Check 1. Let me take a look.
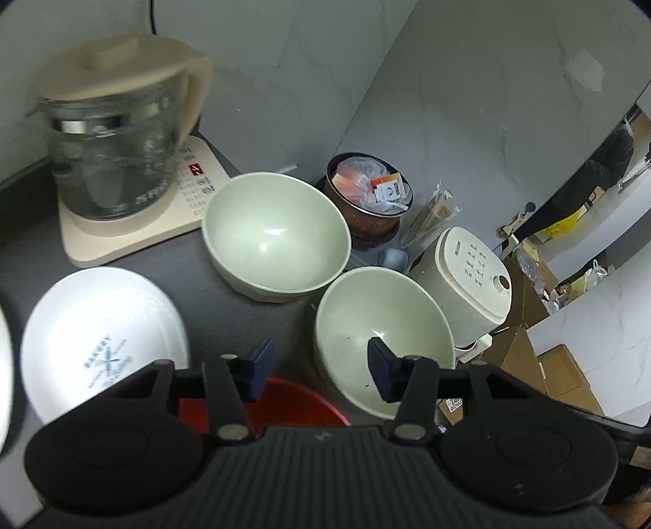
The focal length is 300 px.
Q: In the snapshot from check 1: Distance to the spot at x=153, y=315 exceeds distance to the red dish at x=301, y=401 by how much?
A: Roughly 1.4 in.
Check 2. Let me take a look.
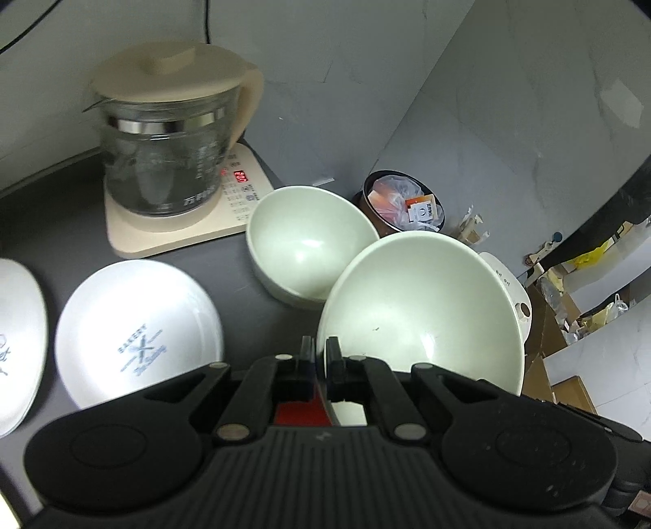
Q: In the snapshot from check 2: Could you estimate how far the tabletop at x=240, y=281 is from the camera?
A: It's roughly 13.3 in from the lens.
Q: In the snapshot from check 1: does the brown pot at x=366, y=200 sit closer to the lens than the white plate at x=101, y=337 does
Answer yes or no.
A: no
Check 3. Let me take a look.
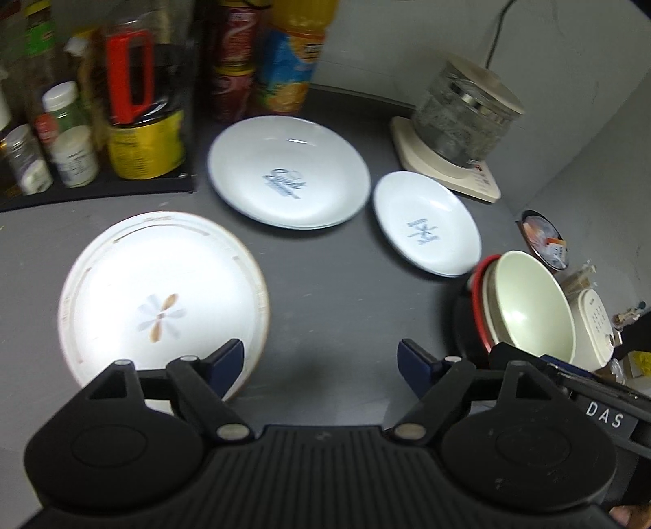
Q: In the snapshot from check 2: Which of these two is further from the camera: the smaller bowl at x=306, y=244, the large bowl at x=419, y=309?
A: The smaller bowl is more distant.
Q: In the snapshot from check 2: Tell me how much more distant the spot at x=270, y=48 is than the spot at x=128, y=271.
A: Roughly 4.1 in.
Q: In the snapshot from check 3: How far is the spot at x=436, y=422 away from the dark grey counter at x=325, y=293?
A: I'd say 10.3 in.
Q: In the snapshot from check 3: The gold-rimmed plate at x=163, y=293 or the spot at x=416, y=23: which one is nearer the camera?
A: The gold-rimmed plate at x=163, y=293 is the nearer one.
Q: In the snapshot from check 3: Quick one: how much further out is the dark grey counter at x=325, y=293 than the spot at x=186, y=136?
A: Approximately 2.6 in.
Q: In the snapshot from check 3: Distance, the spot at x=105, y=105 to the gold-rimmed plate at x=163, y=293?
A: It's about 8.2 in.
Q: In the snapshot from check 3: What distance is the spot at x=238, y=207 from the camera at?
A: That's 11.9 in.
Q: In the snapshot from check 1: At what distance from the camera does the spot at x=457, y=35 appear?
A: Roughly 20.7 in.
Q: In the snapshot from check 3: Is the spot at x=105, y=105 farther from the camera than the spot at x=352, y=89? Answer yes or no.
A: no
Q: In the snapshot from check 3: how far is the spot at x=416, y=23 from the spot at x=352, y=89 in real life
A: Approximately 6.8 in.
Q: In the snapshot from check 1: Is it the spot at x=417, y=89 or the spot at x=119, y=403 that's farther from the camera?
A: The spot at x=417, y=89 is farther.
